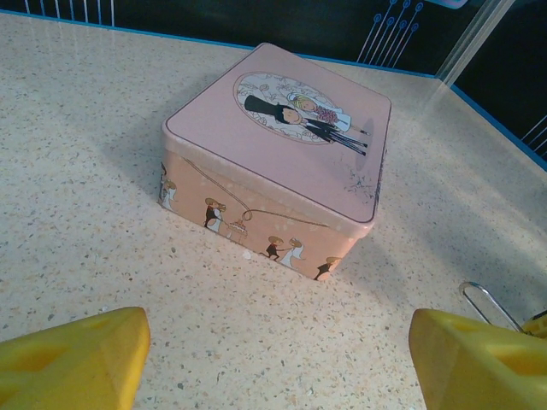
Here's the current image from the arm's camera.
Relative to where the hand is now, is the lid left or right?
right
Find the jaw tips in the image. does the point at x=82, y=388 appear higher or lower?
lower
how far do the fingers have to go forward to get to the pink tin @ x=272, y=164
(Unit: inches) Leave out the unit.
6.9
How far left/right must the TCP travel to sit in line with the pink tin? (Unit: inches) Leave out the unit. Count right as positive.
-0.2
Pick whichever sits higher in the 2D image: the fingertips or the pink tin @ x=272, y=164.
the pink tin @ x=272, y=164
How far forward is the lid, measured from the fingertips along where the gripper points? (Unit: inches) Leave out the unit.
9.3
